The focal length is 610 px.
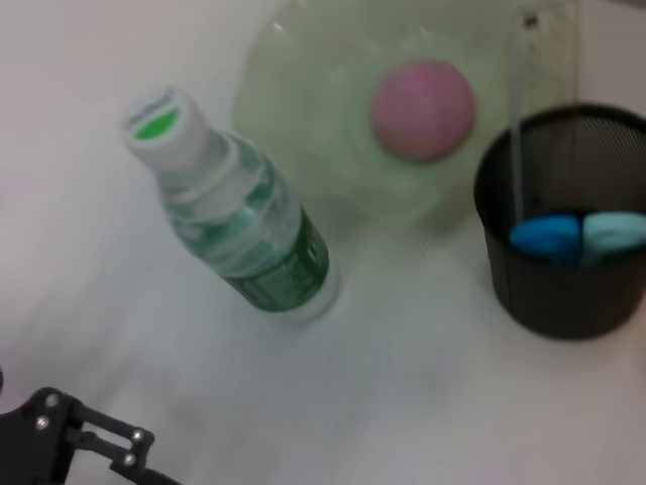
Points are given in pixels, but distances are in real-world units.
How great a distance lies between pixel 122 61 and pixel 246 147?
1.057 ft

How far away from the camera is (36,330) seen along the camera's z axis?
17.50 inches

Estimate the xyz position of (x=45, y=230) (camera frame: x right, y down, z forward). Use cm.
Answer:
(-22.4, -1.0, 48.7)

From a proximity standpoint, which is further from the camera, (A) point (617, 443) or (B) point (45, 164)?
(B) point (45, 164)

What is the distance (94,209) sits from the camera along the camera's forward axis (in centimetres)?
48.2

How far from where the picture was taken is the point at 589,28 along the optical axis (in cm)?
42.0

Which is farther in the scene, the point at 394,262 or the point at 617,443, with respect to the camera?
the point at 394,262

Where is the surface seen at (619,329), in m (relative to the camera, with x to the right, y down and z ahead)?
(0.154, 0.046, 0.329)

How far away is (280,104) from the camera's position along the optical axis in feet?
1.447

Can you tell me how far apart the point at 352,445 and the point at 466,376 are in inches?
2.92

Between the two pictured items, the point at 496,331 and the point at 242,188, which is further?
the point at 496,331

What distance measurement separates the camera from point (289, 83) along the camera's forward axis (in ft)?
1.466

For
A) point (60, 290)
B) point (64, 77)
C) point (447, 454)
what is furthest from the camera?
point (64, 77)

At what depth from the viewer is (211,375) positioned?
15.23 inches

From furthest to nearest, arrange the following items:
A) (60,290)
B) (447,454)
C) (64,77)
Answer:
(64,77)
(60,290)
(447,454)

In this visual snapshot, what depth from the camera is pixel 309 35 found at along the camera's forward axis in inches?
17.86

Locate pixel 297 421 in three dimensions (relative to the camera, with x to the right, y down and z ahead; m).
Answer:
(-0.019, 0.104, 0.357)

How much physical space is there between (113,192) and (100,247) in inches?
1.89

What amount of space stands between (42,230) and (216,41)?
0.213 metres

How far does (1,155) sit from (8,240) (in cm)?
9.7

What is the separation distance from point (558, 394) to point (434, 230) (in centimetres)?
12.1

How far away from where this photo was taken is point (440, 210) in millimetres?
393

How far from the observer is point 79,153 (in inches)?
20.35
